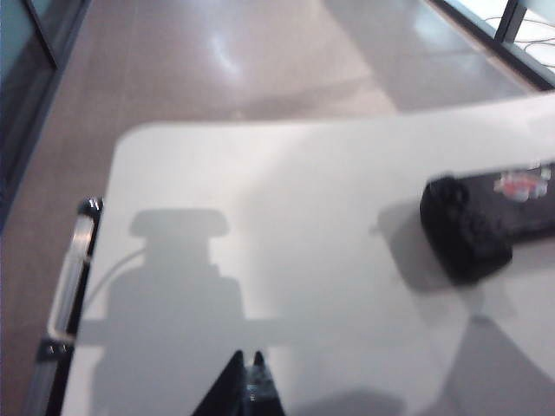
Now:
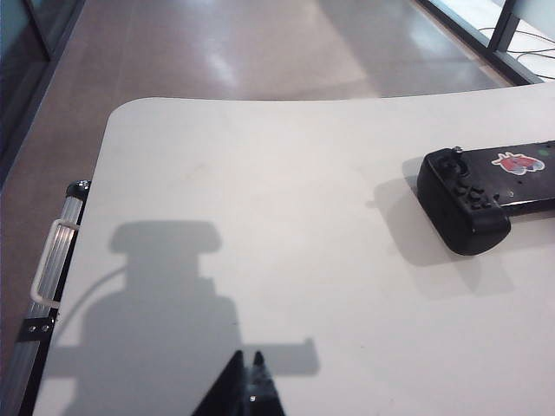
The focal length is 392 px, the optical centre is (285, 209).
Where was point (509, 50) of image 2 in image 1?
[516, 40]
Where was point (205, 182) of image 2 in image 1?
[213, 212]
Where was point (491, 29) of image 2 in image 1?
[497, 18]
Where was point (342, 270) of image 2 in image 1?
[347, 301]
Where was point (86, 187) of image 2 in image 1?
[98, 206]
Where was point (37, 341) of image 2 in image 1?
[55, 362]
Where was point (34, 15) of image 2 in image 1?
[38, 22]
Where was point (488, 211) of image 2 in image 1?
[490, 241]
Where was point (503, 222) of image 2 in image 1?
[504, 251]
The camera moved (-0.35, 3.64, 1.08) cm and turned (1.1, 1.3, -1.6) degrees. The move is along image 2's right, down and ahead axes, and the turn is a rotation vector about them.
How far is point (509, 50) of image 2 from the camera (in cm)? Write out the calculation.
Same point in image 1: (516, 40)
Lens distortion: small
Corrected for the turn = (516, 40) rotated by (-1.1, -1.3, 1.6) degrees = (507, 57)
Shift in y = 57 - 50 = 7 px, too small to triangulate
Depth by eye ≈ 221.5 cm
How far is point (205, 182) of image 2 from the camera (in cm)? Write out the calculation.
Same point in image 1: (213, 212)
Lens distortion: small
Corrected for the turn = (213, 212) rotated by (-1.1, -1.3, 1.6) degrees = (204, 217)
Shift in y = 217 - 182 = 35 px
Pixels from centre = 217 - 209 = 8 px
Depth = (focal length · move down - pixels from centre · move ahead) / shift = (392 · 3.64 - 8 · 1.08) / 35 = (1426.88 - 8.64) / 35 = 1418.24 / 35 = 40.5 cm
